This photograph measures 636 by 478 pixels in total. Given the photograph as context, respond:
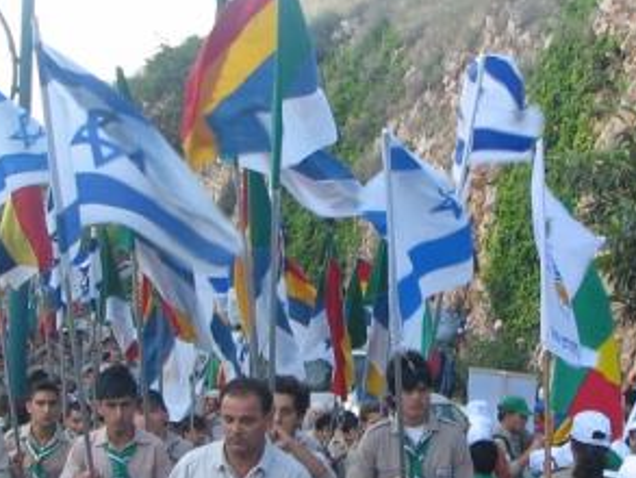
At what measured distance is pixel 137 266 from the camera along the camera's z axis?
912 cm

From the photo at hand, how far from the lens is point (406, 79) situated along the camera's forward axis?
3613 centimetres

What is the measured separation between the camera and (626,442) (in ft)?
35.6

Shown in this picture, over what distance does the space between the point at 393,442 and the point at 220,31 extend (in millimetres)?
2372

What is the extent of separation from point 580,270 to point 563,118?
57.2 feet

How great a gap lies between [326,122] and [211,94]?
2.07ft

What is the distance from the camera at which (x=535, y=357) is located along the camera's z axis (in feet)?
77.6

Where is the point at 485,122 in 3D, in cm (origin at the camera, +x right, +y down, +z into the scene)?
(131, -91, 1251)

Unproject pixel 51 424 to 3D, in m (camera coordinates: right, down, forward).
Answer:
(-1.54, 1.08, 9.35)

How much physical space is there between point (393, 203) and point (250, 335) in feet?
3.57

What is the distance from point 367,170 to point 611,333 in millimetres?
25767

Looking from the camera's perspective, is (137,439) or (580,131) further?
(580,131)

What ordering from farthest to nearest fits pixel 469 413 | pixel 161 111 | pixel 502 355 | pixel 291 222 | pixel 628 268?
pixel 161 111 > pixel 291 222 > pixel 502 355 > pixel 628 268 > pixel 469 413

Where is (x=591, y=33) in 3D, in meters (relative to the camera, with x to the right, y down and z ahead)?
(4.49, -3.37, 26.22)

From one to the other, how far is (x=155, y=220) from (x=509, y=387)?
5989 mm

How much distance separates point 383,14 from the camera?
42.4 meters

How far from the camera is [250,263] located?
28.3 ft

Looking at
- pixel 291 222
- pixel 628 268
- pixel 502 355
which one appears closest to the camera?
pixel 628 268

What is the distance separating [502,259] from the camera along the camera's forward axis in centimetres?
2614

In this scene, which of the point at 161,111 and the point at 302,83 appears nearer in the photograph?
the point at 302,83

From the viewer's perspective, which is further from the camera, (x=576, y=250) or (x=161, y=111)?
(x=161, y=111)

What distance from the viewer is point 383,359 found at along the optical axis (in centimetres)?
1219

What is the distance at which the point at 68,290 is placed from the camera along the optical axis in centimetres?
765
